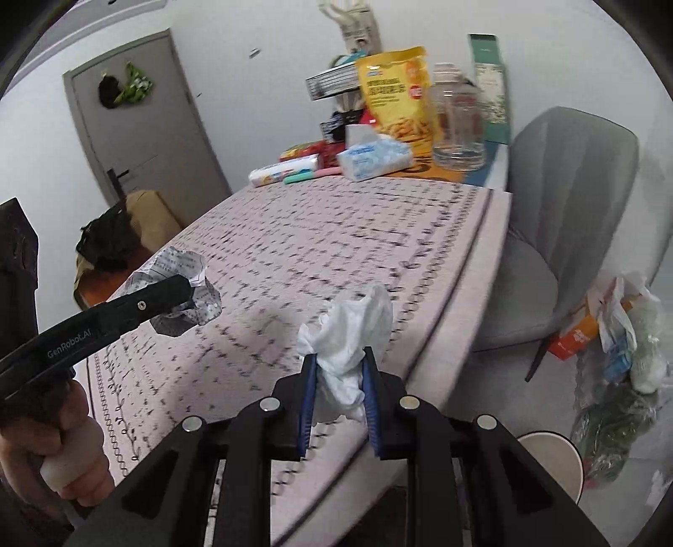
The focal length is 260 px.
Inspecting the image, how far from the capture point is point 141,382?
23.4 centimetres

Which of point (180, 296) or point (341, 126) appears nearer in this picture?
point (180, 296)

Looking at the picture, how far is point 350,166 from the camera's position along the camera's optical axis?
469 mm

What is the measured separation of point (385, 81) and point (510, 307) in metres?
0.631

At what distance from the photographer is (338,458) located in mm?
147

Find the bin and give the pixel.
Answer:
(551, 459)

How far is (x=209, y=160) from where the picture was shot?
163.9 centimetres

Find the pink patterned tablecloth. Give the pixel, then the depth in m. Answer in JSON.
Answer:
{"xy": [337, 236], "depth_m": 0.348}

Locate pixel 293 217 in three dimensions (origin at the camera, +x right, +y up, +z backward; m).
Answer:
(-0.075, 0.124, -0.434)

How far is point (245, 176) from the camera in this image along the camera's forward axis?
63.57 inches

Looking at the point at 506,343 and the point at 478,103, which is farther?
the point at 506,343

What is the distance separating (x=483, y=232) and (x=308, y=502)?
1.094ft

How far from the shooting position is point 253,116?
1.176m

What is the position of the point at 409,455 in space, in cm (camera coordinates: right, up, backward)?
(2.1, -4.8, -6.1)

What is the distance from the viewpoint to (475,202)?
335 mm

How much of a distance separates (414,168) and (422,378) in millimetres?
457

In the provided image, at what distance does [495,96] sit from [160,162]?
1.921 meters

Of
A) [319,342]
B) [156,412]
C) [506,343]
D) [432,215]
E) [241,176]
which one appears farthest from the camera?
[241,176]

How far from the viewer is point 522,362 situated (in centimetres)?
79.5

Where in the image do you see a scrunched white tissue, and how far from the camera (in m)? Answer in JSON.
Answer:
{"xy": [349, 349], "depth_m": 0.111}

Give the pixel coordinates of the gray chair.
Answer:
(568, 211)
